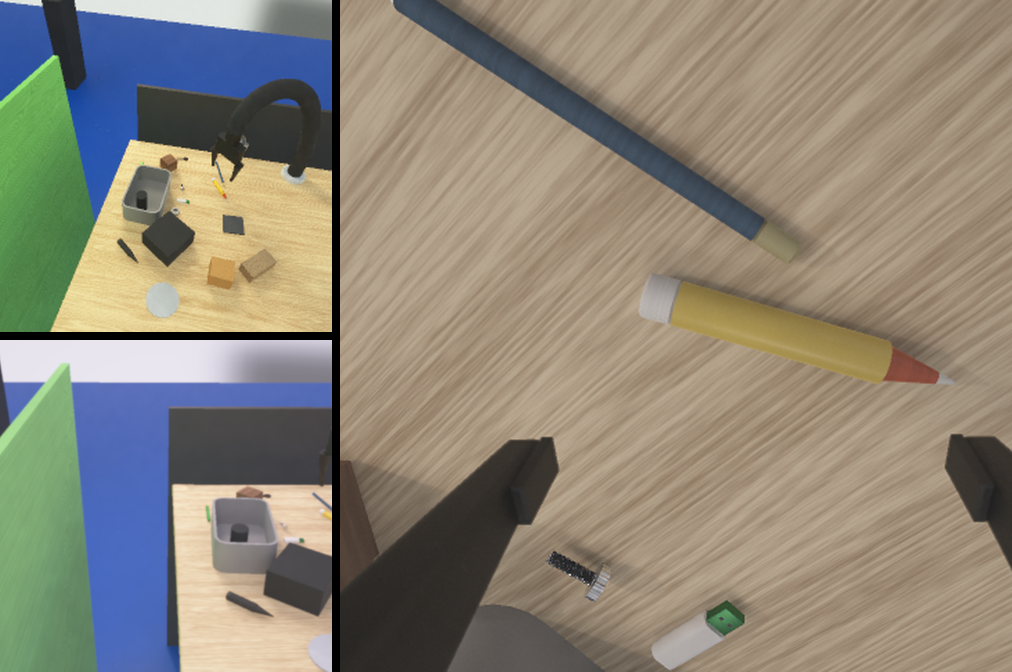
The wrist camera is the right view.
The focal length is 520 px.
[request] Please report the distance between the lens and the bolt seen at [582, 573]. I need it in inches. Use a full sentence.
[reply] From the viewpoint of this photo, the bolt seen at [582, 573] is 8.8 inches away.
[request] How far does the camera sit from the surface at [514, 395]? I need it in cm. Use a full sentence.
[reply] Looking through the camera, the surface at [514, 395] is about 20.5 centimeters away.
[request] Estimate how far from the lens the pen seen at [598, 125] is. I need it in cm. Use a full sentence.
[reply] The range from the camera to the pen seen at [598, 125] is 15.4 centimeters.
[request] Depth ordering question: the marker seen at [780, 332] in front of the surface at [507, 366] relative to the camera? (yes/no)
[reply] yes
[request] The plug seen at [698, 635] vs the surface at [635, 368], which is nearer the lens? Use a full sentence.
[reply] In this photo, of the plug seen at [698, 635] and the surface at [635, 368], the one closer to the camera is the surface at [635, 368].
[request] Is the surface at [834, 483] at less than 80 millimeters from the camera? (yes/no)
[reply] no
